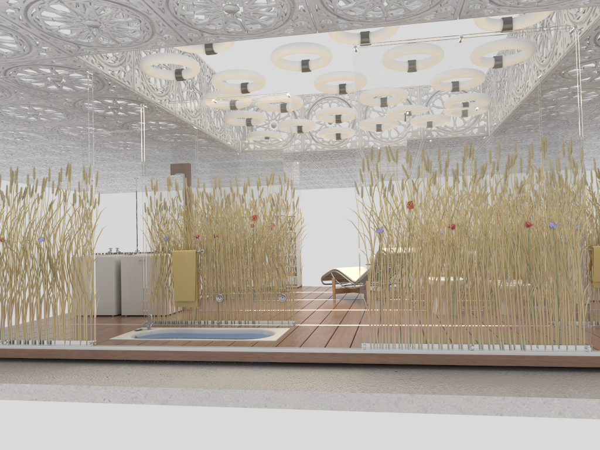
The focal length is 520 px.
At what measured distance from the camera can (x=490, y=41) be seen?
427 centimetres

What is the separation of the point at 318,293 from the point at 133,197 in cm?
367

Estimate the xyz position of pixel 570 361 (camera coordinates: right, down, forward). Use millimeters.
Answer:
(2145, 1078, 4113)

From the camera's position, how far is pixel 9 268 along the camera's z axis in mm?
4999

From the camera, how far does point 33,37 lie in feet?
15.2

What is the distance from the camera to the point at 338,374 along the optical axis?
423cm

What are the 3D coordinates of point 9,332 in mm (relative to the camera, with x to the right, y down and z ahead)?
(-2783, 1030, 4980)

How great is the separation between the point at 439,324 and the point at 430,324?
0.07m

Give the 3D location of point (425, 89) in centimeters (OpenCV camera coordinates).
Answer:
(105, -114, 435)

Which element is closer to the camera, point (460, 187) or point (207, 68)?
point (460, 187)

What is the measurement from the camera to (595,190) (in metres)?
5.25

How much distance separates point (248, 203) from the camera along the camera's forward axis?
5.89 meters

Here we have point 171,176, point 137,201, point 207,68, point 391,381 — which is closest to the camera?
point 391,381

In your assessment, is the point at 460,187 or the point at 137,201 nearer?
the point at 460,187

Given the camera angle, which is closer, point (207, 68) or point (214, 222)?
point (214, 222)

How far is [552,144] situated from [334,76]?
10.6ft

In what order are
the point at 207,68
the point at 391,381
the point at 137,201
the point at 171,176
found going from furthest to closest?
the point at 207,68, the point at 137,201, the point at 171,176, the point at 391,381

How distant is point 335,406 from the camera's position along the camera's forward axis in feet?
12.3

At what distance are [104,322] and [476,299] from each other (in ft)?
14.5

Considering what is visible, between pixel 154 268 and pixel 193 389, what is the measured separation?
2.43 metres

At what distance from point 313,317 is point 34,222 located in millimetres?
3249

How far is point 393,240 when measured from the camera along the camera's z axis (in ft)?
14.3

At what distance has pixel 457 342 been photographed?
13.9 ft
